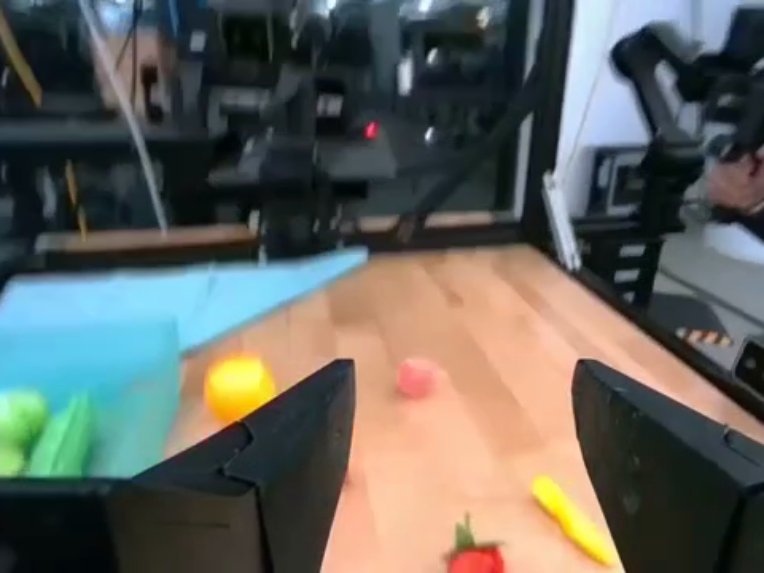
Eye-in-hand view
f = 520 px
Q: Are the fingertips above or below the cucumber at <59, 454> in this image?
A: Above
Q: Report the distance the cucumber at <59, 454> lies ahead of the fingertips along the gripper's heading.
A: Around 18.4cm
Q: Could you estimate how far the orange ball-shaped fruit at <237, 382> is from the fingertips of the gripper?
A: Around 32.7cm
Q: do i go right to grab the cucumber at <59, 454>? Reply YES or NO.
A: NO
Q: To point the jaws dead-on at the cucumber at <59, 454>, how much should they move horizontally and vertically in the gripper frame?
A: 24.8cm to the left; 16.1cm down
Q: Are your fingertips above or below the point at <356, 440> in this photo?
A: Above
